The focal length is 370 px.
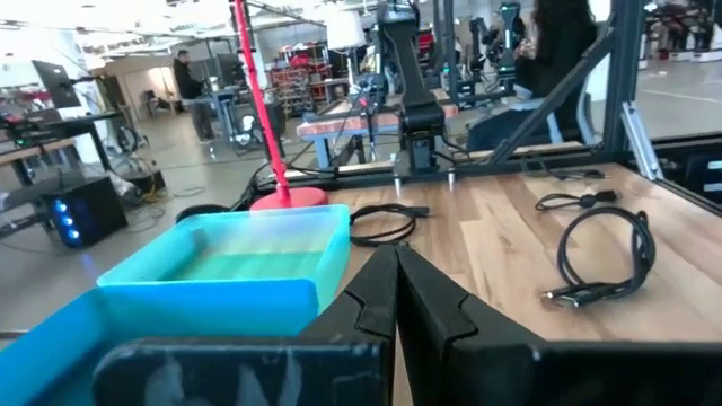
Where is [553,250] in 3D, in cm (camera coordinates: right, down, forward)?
(23.3, 5.4, 44.6)

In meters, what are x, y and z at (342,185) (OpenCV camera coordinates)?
(-0.046, -0.045, 0.793)

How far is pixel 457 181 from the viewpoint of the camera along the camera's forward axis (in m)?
0.737

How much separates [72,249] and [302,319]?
3861 millimetres

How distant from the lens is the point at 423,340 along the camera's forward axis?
0.075 meters

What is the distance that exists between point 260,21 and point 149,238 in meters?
3.235

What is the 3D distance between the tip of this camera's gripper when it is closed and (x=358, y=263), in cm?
38.5

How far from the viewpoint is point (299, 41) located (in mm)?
4905

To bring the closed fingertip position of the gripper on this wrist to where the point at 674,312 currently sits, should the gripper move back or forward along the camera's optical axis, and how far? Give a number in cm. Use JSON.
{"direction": "forward", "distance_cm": 21.4}

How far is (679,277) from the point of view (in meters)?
0.365

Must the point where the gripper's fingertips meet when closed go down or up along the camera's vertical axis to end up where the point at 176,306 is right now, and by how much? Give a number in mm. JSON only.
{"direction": "down", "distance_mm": 82}

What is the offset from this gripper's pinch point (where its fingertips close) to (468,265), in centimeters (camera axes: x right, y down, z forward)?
(11.8, 5.3, 33.5)

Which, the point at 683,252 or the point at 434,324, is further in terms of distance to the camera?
the point at 683,252

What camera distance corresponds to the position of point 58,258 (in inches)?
121.53

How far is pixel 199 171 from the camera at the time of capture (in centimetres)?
504.2

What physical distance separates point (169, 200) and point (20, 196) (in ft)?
4.270

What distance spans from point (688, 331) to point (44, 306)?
3205mm

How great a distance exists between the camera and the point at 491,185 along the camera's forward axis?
688 millimetres

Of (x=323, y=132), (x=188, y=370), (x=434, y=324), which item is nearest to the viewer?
(x=188, y=370)

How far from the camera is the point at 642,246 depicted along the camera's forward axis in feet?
1.235

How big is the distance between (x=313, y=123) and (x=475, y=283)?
5.381 ft

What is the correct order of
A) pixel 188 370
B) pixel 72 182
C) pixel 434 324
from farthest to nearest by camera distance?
pixel 72 182, pixel 434 324, pixel 188 370

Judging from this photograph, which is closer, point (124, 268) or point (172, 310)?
point (172, 310)

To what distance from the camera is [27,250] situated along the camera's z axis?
3303mm

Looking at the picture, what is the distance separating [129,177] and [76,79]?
1155 millimetres

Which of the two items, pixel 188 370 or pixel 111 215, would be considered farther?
pixel 111 215

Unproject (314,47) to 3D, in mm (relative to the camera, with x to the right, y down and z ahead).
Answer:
(-668, -2143, 4920)
